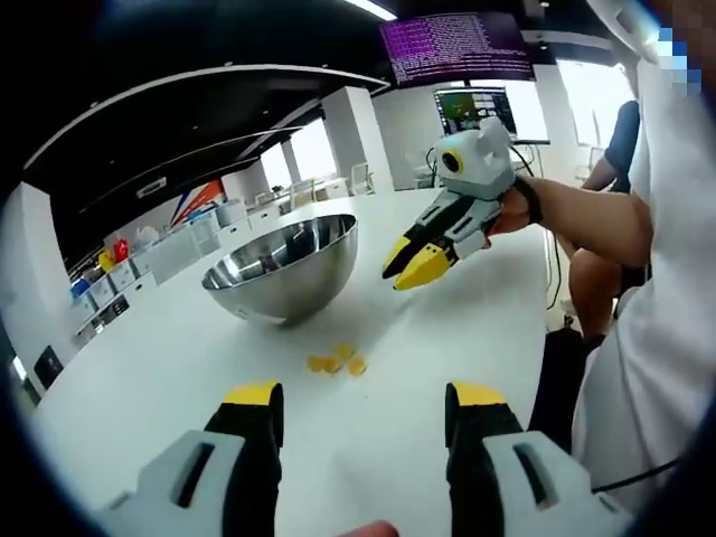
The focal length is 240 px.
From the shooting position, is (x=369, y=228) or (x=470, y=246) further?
(x=369, y=228)

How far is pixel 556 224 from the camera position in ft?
0.760

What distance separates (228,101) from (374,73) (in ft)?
8.476

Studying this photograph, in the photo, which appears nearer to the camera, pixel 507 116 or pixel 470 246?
pixel 470 246

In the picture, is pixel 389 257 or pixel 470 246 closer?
pixel 470 246

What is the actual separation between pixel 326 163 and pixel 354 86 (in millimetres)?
1884

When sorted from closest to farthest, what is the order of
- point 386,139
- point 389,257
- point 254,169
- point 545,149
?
1. point 389,257
2. point 545,149
3. point 386,139
4. point 254,169

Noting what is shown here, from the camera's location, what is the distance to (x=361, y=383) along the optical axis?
0.172m

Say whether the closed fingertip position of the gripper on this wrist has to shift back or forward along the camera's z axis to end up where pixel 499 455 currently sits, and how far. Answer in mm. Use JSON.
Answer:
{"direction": "back", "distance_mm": 78}

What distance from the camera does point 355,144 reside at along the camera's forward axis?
3.819 meters

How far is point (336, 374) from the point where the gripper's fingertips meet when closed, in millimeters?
75

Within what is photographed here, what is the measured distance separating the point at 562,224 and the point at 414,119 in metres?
4.674

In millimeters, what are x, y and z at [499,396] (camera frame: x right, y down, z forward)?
(61, 56, 85)

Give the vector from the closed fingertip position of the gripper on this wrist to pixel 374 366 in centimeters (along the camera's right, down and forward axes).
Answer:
(0.8, 2.6, 6.1)

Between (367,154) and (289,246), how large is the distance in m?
4.115

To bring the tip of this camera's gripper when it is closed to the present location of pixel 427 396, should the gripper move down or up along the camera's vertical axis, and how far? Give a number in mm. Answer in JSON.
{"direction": "down", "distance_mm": 35}

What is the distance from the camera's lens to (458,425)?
0.075 m

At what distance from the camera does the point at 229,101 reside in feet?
8.040

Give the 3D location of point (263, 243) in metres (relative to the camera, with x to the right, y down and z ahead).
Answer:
(-0.148, -0.044, 0.313)

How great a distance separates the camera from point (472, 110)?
71.6 centimetres

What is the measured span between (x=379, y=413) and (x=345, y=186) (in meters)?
3.441

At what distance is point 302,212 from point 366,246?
2.572 ft

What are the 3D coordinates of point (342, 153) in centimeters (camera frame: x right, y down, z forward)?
(-45.9, -227.6, 406.4)

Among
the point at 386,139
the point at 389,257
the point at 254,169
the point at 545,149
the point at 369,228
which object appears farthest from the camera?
the point at 254,169

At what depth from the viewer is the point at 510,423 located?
64 millimetres

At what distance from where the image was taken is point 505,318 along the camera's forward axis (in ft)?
0.618

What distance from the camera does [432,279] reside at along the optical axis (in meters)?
0.217
